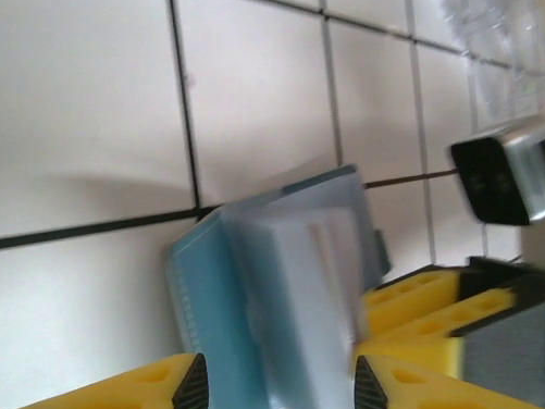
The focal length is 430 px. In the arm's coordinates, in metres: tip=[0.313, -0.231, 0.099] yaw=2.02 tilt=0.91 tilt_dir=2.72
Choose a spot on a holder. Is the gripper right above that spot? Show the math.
Holder: pixel (234, 314)
Where the gripper would land: (110, 325)
Error right in the image: about 0.040 m
Error up in the image: about 0.002 m
Image right, in the arm's axes = (cos(yaw), sin(yaw)) = (cos(2.02), sin(2.02)) = (-0.434, 0.901)
Image up, in the arm's axes = (-sin(yaw), cos(yaw)) = (-0.901, -0.434)
Move = error right * image right + error up * image up = 0.040 * (-0.434, 0.901) + 0.002 * (-0.901, -0.434) = (-0.019, 0.035) m
Target = tip + move = (0.313, -0.231) + (-0.019, 0.035) = (0.294, -0.196) m
Distance to move = sqrt((-0.019)^2 + 0.035^2) = 0.040 m
Lined up (within 0.02 m)? 0.040 >= 0.02, so no
